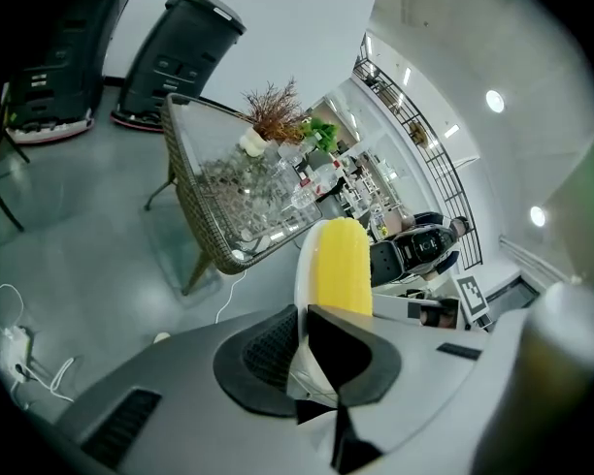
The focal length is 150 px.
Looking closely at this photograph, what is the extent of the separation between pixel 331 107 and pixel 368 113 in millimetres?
1237

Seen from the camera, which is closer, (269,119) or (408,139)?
(269,119)

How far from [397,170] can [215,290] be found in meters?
4.844

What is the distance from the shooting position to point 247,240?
1.110 ft

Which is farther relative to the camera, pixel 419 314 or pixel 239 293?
pixel 239 293

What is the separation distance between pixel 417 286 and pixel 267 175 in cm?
533.8

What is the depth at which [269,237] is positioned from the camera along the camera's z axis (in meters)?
0.402

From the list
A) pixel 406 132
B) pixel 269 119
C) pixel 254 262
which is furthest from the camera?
pixel 406 132

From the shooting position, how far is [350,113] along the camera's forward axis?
3512 mm

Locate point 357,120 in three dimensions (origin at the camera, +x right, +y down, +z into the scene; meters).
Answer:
(1.800, -3.511, 3.487)

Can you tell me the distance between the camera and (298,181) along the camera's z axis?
75.8cm

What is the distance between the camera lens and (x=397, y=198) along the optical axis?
375.7cm

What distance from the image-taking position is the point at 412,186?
3390mm

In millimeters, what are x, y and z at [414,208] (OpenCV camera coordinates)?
(3469, -842, 3569)

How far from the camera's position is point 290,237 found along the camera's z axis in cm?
47.3

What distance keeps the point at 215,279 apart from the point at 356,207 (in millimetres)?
3903

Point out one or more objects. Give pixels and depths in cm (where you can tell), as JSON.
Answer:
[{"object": "corn", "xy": [342, 269], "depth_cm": 11.9}, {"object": "plate", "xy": [303, 279]}]

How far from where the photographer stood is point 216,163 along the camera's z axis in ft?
1.186
